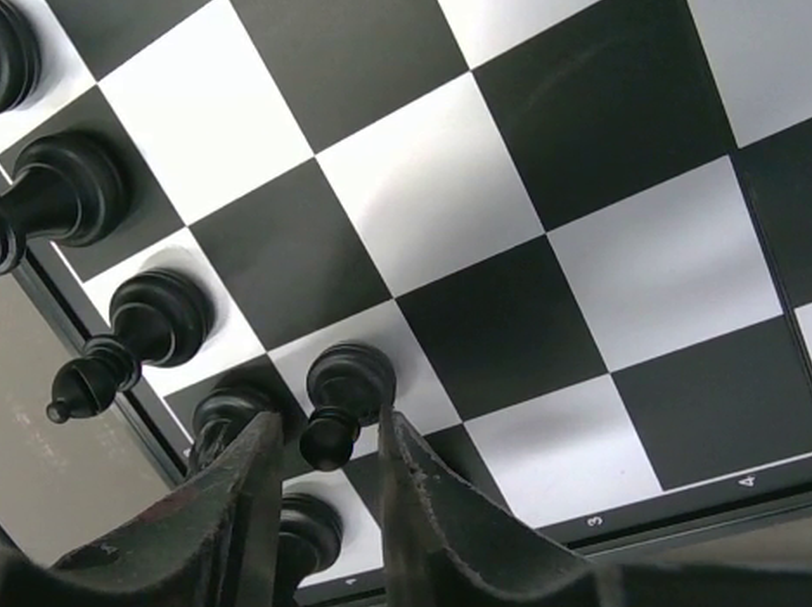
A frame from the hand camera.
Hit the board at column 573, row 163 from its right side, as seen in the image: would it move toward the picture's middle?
yes
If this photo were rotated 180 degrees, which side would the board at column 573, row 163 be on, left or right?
left
